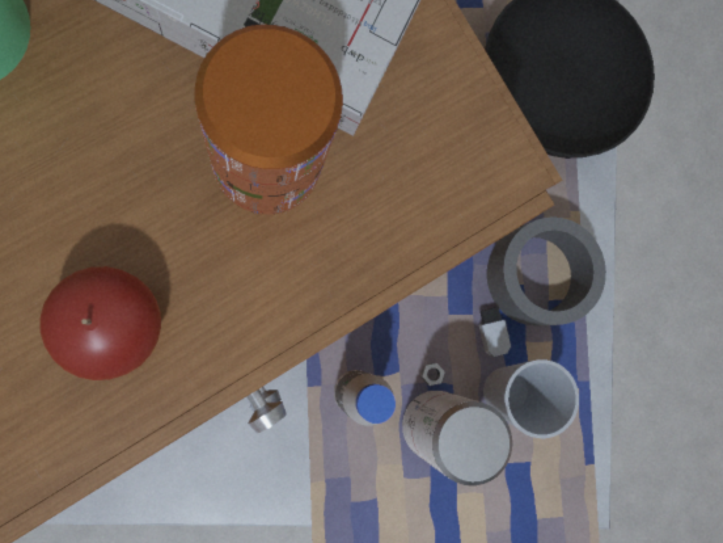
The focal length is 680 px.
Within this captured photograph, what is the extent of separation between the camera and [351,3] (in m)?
0.401

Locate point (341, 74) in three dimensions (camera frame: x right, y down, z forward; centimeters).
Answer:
(-1.2, -11.3, 39.6)

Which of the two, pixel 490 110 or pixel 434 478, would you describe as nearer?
pixel 490 110

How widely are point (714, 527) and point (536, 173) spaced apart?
1.569 m

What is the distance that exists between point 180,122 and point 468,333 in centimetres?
36.3

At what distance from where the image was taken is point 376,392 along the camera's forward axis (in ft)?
1.744

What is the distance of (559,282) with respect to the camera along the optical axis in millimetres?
687

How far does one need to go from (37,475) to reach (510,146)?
0.350 meters

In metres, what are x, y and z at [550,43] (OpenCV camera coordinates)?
(0.194, -0.232, 0.705)

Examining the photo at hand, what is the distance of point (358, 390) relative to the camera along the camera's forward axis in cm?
54.9

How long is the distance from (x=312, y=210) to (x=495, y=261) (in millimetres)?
281

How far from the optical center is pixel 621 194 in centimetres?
169.4

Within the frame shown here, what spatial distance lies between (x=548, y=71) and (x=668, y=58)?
124.6 centimetres

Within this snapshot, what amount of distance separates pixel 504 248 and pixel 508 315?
0.072 m

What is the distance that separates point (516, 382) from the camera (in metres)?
0.667

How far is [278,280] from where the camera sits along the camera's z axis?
1.370 ft

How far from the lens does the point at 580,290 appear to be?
65.9 centimetres

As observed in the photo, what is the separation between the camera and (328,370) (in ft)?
2.115

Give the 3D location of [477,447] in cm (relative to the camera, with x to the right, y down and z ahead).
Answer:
(9.1, 13.9, 53.5)
